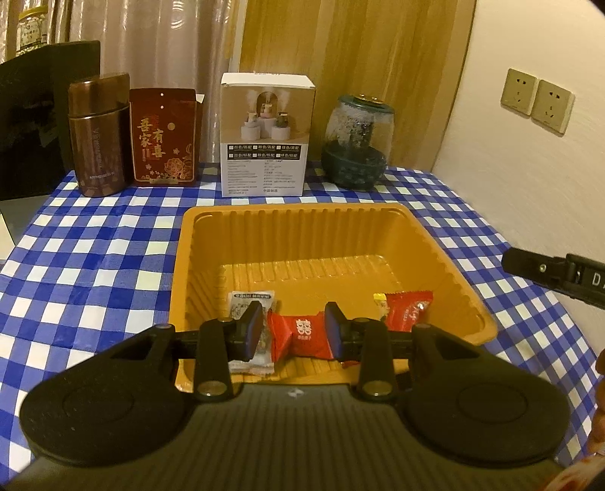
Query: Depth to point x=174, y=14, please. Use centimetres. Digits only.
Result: 87.7
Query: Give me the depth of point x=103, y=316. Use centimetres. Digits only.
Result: 22.9
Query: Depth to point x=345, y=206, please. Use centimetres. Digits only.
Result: 33.4
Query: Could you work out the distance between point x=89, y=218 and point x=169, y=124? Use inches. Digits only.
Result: 7.4
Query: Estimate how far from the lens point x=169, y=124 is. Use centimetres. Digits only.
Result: 37.2
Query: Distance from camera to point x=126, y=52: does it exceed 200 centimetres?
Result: nope
